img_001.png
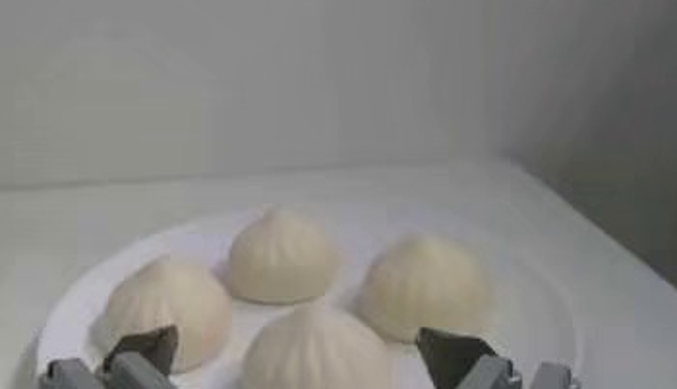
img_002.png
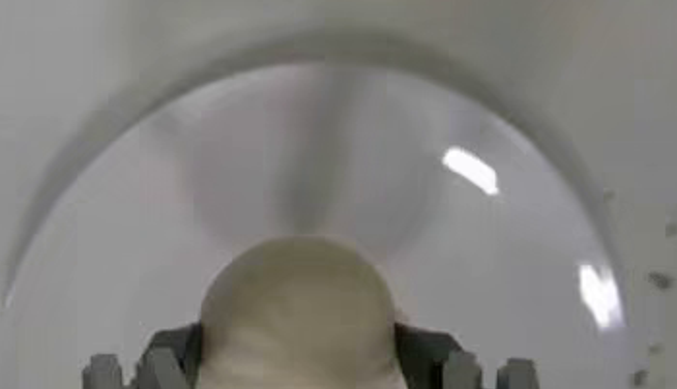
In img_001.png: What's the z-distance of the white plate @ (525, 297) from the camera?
44.1 centimeters
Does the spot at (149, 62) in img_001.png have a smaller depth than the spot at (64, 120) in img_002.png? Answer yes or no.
no
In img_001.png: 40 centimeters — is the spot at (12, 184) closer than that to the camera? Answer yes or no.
no
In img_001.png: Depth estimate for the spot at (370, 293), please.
40.4 centimeters
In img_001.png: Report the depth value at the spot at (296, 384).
29.9 centimeters
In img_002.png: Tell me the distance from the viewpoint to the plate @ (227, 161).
29.7 centimeters
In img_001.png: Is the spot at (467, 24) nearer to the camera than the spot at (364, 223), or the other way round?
the spot at (364, 223)
